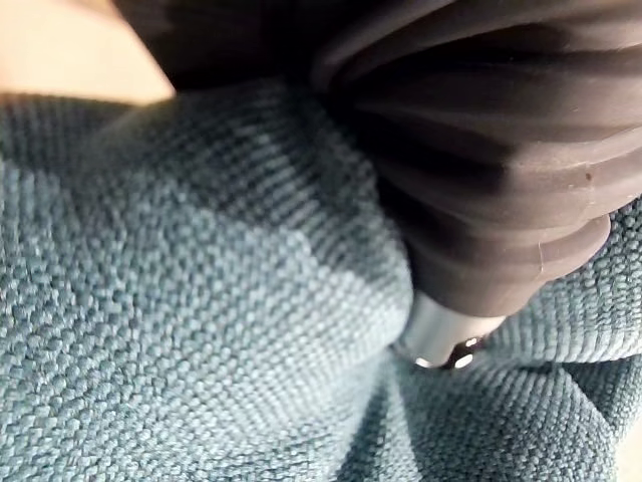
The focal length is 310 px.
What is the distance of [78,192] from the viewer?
2.46 inches

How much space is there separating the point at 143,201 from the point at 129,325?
25mm

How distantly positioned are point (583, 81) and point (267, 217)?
0.054m

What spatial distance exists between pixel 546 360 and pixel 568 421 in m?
0.014

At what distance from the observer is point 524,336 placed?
7.8 cm

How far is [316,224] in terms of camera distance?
0.065 metres

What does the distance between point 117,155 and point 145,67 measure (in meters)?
0.052

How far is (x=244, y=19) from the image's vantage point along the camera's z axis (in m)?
0.074

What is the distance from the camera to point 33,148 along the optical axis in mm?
64

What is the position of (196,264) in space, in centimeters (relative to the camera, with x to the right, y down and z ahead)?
(-2.6, 0.1, 6.2)

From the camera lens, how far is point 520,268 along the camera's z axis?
0.062 meters

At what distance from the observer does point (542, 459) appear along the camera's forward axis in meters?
0.073

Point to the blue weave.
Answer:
(181, 302)

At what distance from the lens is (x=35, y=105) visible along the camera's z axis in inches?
2.67

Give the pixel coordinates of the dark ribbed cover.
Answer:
(480, 181)

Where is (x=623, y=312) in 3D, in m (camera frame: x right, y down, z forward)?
(0.066, 0.012, 0.070)
